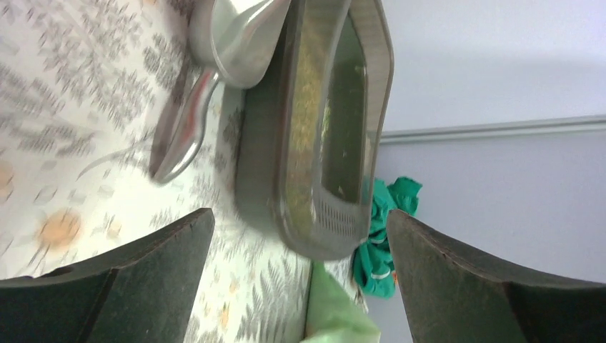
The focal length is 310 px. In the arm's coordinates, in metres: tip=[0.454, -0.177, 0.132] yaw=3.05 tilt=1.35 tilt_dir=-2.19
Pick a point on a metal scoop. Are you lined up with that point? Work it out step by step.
Metal scoop: pixel (234, 25)
Where the gripper would land if lowered vertically: (131, 212)
Gap right in the image ≈ 0.053 m
Gap up in the image ≈ 0.154 m
Image right, in the arm's axes = (cos(yaw), sin(yaw)) = (cos(3.05), sin(3.05)) = (-0.996, 0.091)
Image up, in the arm's axes = (-sin(yaw), cos(yaw)) = (-0.091, -0.996)
Move = gap right × image right + gap up × image up = 0.053 × (-0.996, 0.091) + 0.154 × (-0.091, -0.996) = (-0.067, -0.149) m
Target = tip + move = (0.454, -0.177) + (-0.067, -0.149) = (0.387, -0.326) m
Length of the move = √((-0.067)² + (-0.149)²) = 0.163 m
Lined up (within 0.02 m)? 0.163 ≥ 0.02, so no
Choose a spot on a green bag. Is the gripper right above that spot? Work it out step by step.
Green bag: pixel (339, 324)
Where the gripper would land if lowered vertically: (131, 212)
Gap right in the image ≈ 0.267 m
Gap up in the image ≈ -0.143 m
Image right, in the arm's axes = (cos(yaw), sin(yaw)) = (cos(3.05), sin(3.05)) = (-0.996, 0.091)
Image up, in the arm's axes = (-sin(yaw), cos(yaw)) = (-0.091, -0.996)
Move = gap right × image right + gap up × image up = 0.267 × (-0.996, 0.091) + (-0.143) × (-0.091, -0.996) = (-0.253, 0.167) m
Target = tip + move = (0.454, -0.177) + (-0.253, 0.167) = (0.201, -0.010) m
Length of the move = √((-0.253)² + 0.167²) = 0.303 m
Lined up (within 0.02 m)? 0.303 ≥ 0.02, so no
